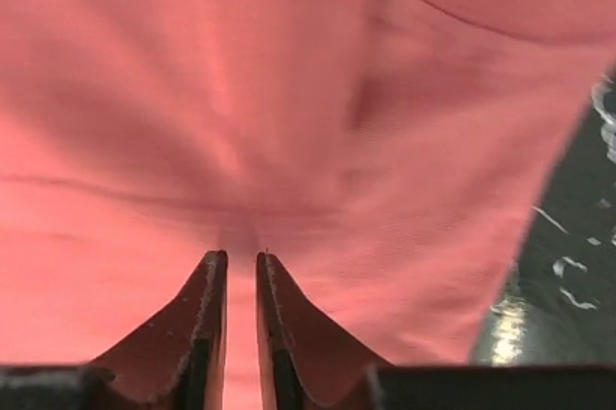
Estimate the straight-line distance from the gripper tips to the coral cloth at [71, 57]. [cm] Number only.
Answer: 7
